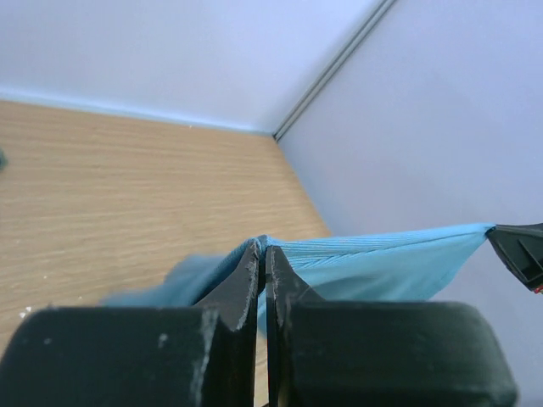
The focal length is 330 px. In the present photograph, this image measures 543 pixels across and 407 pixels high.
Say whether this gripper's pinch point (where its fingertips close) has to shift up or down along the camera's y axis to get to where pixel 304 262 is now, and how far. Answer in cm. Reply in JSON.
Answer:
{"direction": "down", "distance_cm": 2.2}

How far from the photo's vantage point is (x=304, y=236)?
36.69 inches

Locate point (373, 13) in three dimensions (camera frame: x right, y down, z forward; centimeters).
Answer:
(28.5, -54.0, 92.6)

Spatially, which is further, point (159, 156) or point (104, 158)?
point (159, 156)

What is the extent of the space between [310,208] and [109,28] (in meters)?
0.69

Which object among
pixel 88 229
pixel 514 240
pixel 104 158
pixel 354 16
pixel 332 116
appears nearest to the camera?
pixel 514 240

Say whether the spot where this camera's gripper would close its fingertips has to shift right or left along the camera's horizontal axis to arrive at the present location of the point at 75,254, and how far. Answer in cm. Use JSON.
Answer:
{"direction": "left", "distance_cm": 32.1}

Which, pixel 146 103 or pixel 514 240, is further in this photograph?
pixel 146 103

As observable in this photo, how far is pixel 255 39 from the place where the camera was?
0.83 meters

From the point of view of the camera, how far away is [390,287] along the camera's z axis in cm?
29.6

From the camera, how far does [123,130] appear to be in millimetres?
770

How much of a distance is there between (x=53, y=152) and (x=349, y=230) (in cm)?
78.0

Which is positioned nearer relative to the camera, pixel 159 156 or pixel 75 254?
pixel 75 254

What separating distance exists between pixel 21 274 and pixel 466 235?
58.8 cm

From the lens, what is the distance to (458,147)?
796mm

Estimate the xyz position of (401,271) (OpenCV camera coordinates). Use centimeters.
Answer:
(11.6, 5.9, 29.7)

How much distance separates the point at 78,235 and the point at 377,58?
0.87 meters

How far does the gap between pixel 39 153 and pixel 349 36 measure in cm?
85.0

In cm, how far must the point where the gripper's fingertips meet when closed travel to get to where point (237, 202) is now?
71.2

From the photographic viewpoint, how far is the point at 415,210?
2.879 feet

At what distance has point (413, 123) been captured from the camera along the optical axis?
2.861 ft

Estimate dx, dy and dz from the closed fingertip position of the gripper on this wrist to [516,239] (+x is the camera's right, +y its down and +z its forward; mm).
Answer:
(294, 22, 243)

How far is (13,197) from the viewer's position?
53.9 centimetres

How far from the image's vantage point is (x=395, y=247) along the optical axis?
0.28 meters

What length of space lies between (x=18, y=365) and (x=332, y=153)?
106.5 cm

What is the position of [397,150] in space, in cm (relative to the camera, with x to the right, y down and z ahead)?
(34.2, -15.0, 90.7)

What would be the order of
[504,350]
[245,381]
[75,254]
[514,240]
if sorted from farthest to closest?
[504,350]
[75,254]
[514,240]
[245,381]
